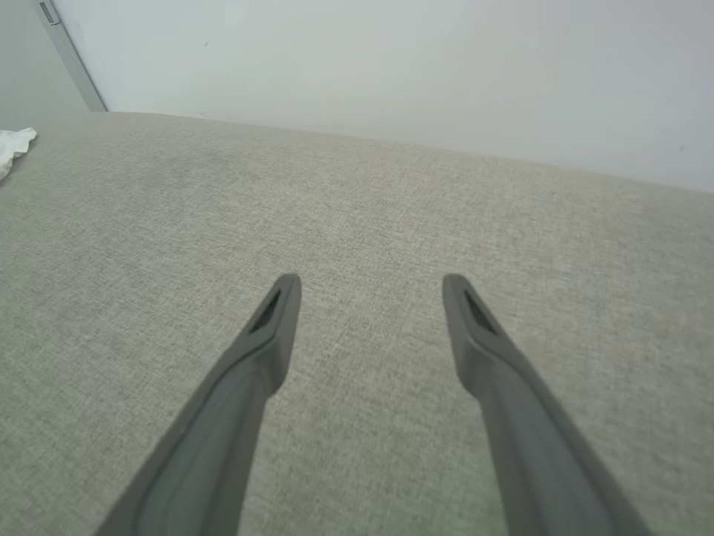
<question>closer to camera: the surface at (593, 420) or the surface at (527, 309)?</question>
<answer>the surface at (593, 420)</answer>
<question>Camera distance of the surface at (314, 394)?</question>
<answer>13.6 cm</answer>
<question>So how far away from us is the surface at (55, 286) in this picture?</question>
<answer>19.2 cm</answer>
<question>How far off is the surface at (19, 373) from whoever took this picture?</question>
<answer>15.5 cm</answer>
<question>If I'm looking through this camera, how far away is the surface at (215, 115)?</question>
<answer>61.8 cm</answer>
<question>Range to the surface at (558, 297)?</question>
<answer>16.0 cm</answer>
